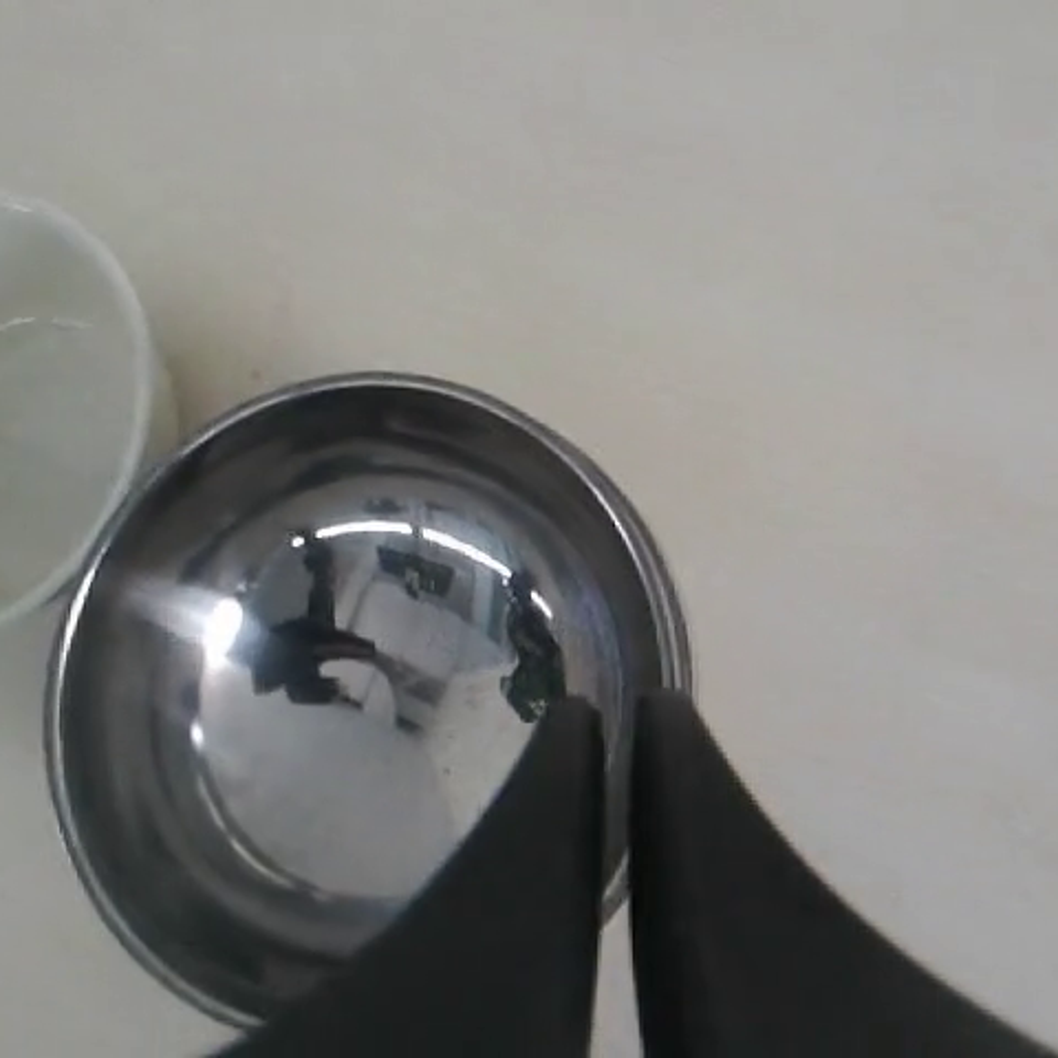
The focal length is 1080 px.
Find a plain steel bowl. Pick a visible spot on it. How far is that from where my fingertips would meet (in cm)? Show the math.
Where the fingertips would meet: at (613, 776), depth: about 12.0 cm
Plain steel bowl: at (329, 618), depth: about 26.2 cm
Ahead = object depth - fingertip depth = 26.2 - 12.0 = 14.2 cm
Right of the fingertips: about -6.9 cm
Down from the fingertips: about -0.1 cm
Distance = sqrt(ahead^2 + right^2 + down^2) = sqrt(14.2^2 + (-6.9)^2 + (-0.1)^2) = 15.8 cm
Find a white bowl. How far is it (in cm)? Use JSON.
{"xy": [45, 406], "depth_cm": 34.0}
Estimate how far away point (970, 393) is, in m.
0.289
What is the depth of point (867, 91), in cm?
31.0
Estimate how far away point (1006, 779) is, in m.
0.272
